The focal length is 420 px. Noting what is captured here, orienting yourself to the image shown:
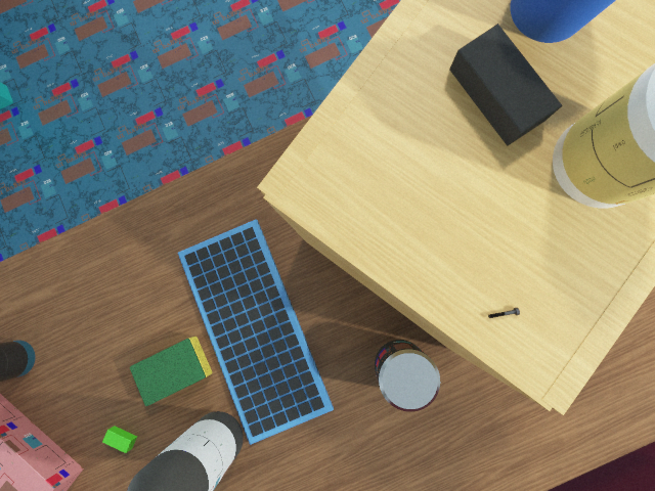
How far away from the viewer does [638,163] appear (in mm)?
237

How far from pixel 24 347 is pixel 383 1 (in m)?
1.607

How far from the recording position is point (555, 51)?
326 millimetres

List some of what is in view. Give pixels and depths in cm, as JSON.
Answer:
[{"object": "can", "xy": [406, 375], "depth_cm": 50.9}, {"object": "box", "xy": [504, 85], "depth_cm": 29.6}, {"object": "block", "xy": [120, 439], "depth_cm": 61.1}, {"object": "keyboard", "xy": [255, 331], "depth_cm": 61.8}]

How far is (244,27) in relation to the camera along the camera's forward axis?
1637mm

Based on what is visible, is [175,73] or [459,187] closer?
[459,187]

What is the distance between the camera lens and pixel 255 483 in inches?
24.11

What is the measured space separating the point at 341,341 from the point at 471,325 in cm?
33.8

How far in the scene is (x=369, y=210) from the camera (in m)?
0.322

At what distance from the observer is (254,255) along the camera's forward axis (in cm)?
62.9

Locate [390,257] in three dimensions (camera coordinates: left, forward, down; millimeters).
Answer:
(-47, 317, 9)

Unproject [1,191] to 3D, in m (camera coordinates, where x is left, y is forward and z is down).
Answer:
(1.253, 1.625, -0.207)

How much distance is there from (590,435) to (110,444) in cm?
68.3

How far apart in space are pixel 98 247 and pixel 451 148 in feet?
1.874

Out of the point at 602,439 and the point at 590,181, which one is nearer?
the point at 590,181

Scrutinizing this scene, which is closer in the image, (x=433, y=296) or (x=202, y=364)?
(x=433, y=296)

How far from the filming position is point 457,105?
0.326m

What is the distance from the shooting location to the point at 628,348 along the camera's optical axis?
602mm
